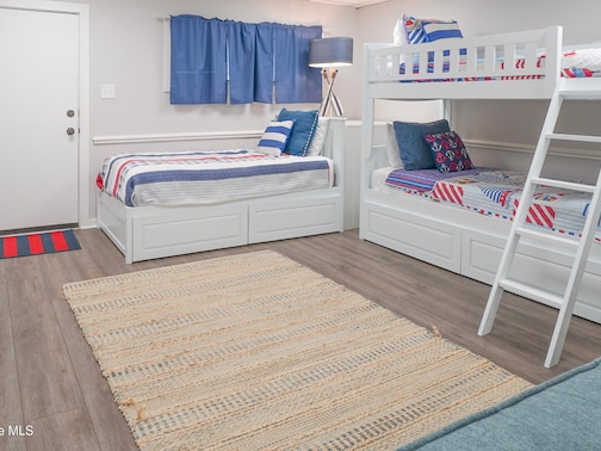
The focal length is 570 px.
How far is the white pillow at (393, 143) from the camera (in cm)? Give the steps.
Opposite edges: (387, 123), (398, 168)
Actual size ~ 36.8 cm
Apparent size = sqrt((398 - 387)**2 + (168 - 123)**2) = 46 px
Distance = focal length * actual size / apparent size = 570 * 36.8 / 46 = 456.0 cm
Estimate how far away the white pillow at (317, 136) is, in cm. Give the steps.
Opposite edges: (326, 116), (313, 156)
Actual size ~ 36.5 cm
Apparent size = sqrt((326 - 313)**2 + (156 - 116)**2) = 42 px
Distance = focal length * actual size / apparent size = 570 * 36.5 / 42 = 495.4 cm
